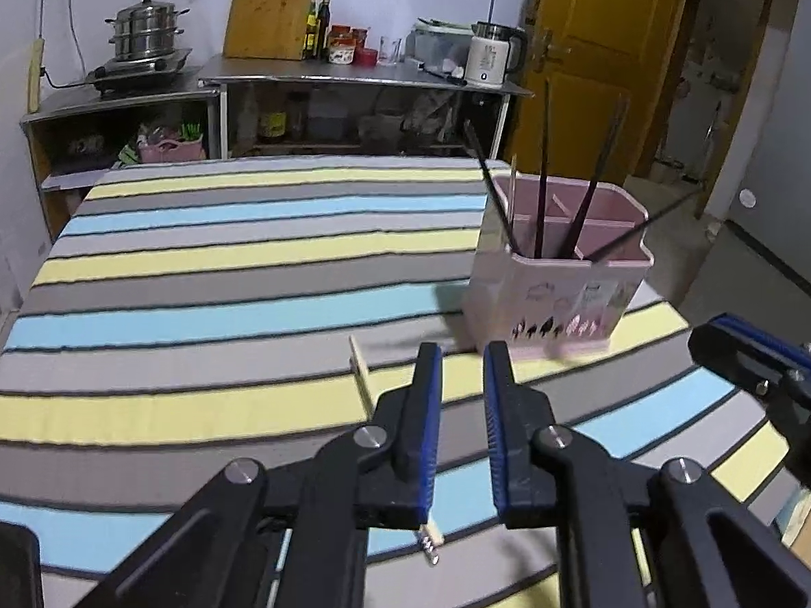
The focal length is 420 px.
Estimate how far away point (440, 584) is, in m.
0.194
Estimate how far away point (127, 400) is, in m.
0.238
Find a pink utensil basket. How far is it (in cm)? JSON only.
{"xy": [547, 305], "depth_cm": 34.9}
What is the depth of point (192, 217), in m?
0.462
